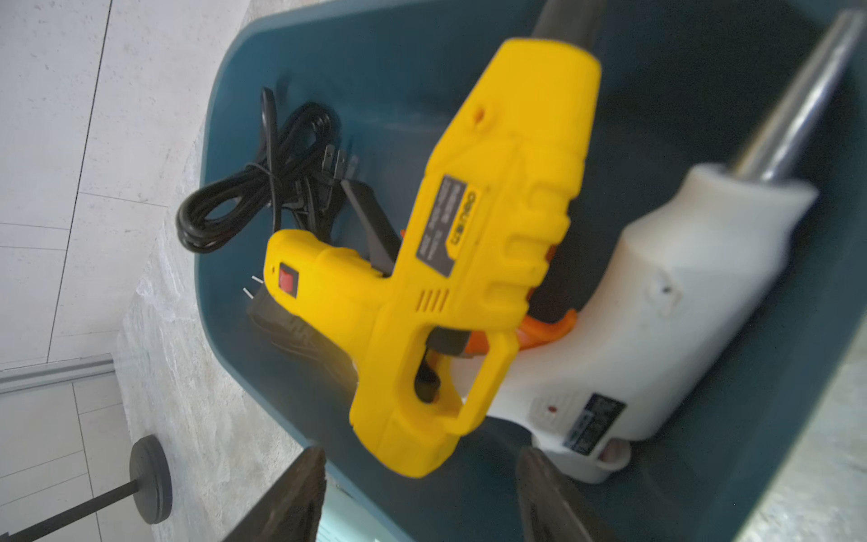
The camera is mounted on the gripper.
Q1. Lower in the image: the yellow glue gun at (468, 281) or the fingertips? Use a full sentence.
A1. The fingertips are lower in the image.

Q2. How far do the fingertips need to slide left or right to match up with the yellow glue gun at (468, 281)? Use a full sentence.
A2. Relative to the jaws, the side-to-side position of the yellow glue gun at (468, 281) is 0.4 inches to the right.

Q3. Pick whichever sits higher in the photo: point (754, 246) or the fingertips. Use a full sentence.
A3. Point (754, 246) is higher in the photo.

